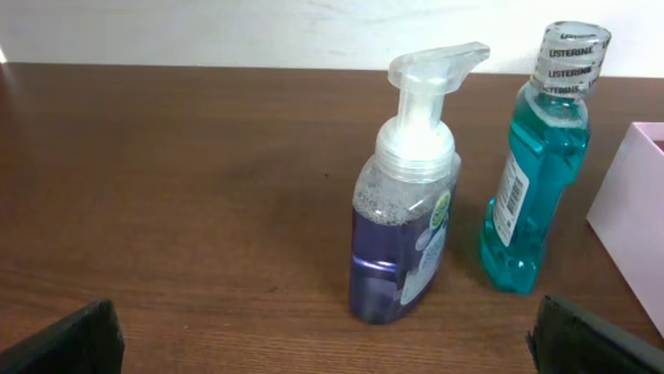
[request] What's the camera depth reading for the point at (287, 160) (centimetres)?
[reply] around 43.3cm
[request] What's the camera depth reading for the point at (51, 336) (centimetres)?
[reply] around 7.6cm
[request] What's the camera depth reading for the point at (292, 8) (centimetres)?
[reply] around 56.7cm
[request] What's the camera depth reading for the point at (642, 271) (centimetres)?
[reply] around 29.1cm
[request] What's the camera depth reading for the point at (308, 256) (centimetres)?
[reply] around 33.0cm
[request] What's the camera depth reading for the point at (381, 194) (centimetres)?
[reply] around 22.2cm
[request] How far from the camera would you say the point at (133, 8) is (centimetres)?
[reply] around 58.2cm
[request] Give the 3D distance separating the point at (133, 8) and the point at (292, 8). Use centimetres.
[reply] around 22.5cm
